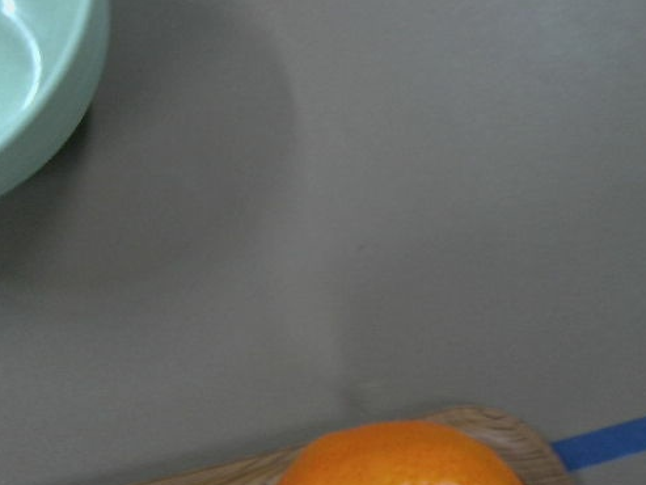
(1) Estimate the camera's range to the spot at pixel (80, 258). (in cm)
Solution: Approximately 21.0 centimetres
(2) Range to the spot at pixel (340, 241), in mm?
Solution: Approximately 207 millimetres
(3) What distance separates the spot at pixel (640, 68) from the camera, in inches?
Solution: Approximately 8.4 inches
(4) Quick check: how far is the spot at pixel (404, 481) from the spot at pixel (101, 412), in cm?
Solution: Approximately 10.7 centimetres
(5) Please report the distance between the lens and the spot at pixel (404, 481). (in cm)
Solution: Approximately 13.9 centimetres
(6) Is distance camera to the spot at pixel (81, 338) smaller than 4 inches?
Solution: Nope
